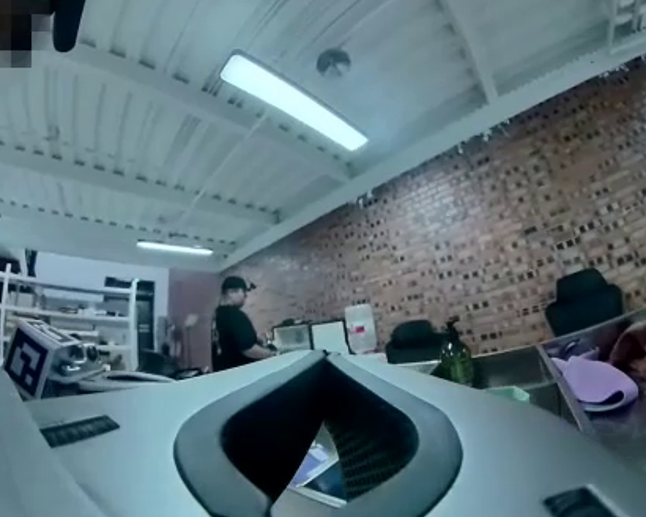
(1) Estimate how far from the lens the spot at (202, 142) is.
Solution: 2.78 meters
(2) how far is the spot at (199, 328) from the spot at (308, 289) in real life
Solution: 4.78 meters
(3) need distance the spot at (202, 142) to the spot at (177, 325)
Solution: 6.15 meters
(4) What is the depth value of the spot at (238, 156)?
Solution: 3.18 meters
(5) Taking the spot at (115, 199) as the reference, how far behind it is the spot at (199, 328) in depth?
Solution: 3.26 meters
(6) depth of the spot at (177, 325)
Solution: 6.70 meters
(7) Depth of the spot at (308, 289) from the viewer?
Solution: 4.15 meters
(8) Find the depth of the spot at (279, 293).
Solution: 4.75 meters
